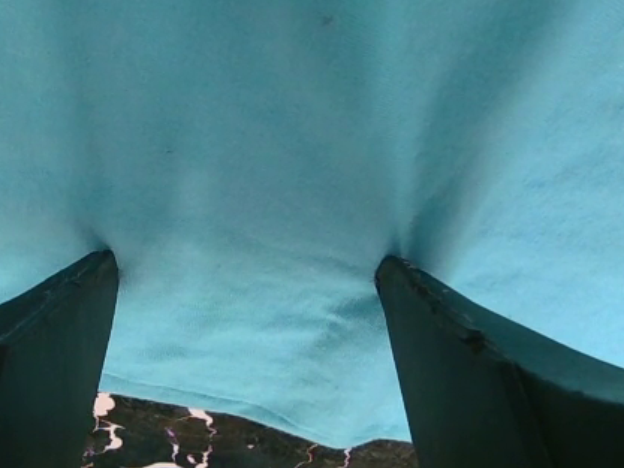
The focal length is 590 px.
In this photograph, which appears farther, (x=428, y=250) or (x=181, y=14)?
(x=428, y=250)

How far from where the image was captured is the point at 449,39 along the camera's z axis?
11.3 cm

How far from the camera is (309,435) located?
0.678 ft

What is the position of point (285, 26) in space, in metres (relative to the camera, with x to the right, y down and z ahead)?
(-0.005, -0.039, 0.108)

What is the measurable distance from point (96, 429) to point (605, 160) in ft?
0.59

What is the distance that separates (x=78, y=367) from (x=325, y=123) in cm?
7.0

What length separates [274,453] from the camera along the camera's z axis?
0.22m

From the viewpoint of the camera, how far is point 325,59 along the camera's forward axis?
4.44 inches

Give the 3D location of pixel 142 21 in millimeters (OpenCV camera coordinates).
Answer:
(-32, -40, 105)

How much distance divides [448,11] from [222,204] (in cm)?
6.4

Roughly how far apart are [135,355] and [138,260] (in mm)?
40

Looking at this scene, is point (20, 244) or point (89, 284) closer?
point (89, 284)

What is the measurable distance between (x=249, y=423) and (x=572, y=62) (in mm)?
151

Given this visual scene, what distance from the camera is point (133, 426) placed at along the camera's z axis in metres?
0.20

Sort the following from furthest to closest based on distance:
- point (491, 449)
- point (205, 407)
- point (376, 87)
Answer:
point (205, 407)
point (376, 87)
point (491, 449)

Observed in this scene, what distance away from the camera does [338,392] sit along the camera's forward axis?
186 mm

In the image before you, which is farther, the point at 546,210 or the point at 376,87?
the point at 546,210

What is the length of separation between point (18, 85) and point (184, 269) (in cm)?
6.1

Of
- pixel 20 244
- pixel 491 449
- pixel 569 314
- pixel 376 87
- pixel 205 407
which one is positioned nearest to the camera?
pixel 491 449

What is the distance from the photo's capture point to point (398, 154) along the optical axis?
0.13 meters

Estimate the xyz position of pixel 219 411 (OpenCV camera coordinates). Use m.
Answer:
(-0.032, 0.060, 0.198)

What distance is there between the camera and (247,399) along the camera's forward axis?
192 mm

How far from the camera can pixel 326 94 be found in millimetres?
118
